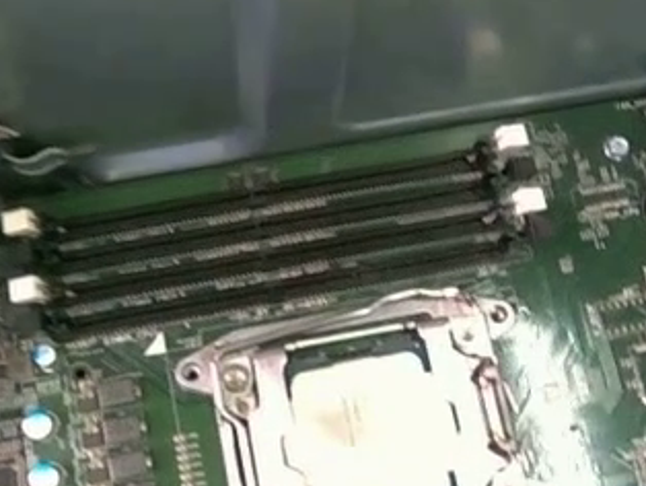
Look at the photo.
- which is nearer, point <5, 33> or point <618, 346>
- Point <5, 33>
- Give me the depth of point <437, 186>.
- 25.9 cm
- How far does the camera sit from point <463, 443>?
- 23.1 cm
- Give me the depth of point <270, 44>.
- 20.2 cm
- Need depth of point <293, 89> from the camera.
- 22.6 cm
